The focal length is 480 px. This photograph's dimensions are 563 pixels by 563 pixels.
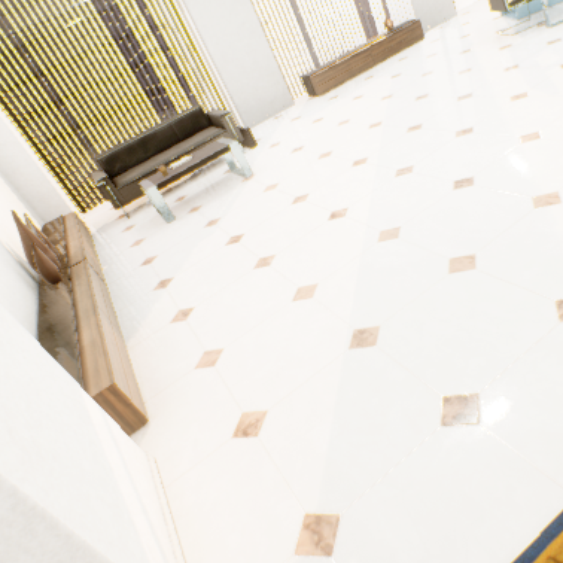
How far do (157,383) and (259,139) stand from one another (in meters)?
5.13

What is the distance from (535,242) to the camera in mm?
2572

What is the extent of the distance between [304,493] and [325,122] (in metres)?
5.58

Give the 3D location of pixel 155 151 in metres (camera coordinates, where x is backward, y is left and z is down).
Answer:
(-7.15, 1.77, -1.89)

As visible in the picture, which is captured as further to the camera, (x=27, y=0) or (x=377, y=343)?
(x=27, y=0)

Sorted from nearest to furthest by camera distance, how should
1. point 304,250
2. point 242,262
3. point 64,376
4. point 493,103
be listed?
point 64,376 < point 304,250 < point 242,262 < point 493,103

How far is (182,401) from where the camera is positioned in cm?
288

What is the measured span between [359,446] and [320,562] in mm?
477

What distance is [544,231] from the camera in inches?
103

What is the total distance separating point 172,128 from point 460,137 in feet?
14.6

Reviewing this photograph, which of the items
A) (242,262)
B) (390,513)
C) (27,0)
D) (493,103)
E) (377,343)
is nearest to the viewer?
(390,513)

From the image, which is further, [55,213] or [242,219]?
[55,213]

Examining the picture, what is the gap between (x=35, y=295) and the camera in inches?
170

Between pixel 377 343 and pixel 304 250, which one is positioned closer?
pixel 377 343

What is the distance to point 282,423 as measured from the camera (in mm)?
2363

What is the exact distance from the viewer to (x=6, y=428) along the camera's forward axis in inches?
57.4

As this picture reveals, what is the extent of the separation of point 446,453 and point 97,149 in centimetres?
6416

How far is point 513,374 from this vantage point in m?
1.95

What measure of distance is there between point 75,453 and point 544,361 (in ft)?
6.10

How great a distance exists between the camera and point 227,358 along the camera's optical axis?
303 centimetres

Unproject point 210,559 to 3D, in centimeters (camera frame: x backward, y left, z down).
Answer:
(-196, 27, 110)

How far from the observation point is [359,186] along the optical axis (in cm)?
429

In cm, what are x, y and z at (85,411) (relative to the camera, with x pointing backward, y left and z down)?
(-214, 81, 55)
